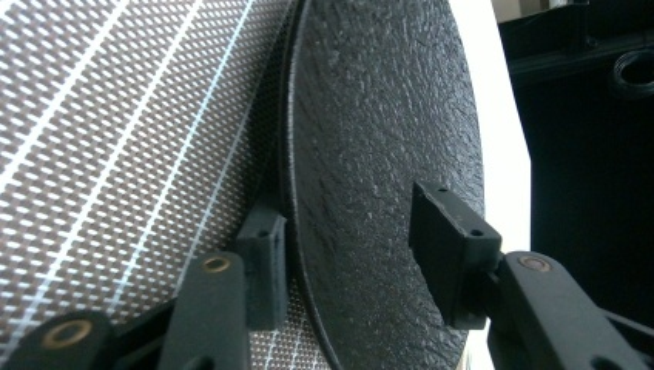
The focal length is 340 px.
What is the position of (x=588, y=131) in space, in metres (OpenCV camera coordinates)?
(0.994, -0.204, 1.262)

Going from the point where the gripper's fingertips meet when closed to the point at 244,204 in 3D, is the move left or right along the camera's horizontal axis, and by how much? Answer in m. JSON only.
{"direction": "left", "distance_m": 0.033}

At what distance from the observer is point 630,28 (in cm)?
125.1

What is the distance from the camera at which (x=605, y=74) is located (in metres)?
1.287

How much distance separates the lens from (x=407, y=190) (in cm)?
17.1

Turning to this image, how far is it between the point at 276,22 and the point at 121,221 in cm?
7.7

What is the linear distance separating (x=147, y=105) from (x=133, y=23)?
0.058 feet

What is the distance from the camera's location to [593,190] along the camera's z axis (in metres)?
1.182

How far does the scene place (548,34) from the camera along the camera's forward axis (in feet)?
4.240

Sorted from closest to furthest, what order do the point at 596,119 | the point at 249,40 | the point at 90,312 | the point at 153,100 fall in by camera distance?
the point at 90,312 → the point at 153,100 → the point at 249,40 → the point at 596,119

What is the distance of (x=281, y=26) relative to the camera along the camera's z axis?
111mm

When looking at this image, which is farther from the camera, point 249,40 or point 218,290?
point 249,40

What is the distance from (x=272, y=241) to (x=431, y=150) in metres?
0.152

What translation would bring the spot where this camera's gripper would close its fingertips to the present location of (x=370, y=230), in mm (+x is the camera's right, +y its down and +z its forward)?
(8, 11, 24)

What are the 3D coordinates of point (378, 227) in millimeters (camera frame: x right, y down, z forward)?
(22, 18, 143)

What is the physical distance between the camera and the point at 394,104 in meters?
0.163

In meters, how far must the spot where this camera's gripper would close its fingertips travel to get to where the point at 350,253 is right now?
0.020

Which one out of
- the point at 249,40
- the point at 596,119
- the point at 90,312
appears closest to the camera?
the point at 90,312

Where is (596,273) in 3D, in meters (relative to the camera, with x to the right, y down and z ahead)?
(0.864, 0.284, 1.066)

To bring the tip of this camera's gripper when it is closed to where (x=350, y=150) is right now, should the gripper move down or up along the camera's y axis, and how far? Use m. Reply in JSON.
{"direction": "up", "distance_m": 0.021}

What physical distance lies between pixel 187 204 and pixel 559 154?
1.515 m

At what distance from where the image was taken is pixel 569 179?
4.024ft

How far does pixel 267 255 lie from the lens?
6.6 cm

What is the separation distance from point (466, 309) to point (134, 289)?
7.4 cm

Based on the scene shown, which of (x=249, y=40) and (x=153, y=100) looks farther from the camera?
(x=249, y=40)

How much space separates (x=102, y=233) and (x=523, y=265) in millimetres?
84

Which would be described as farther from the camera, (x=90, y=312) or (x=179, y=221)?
(x=179, y=221)
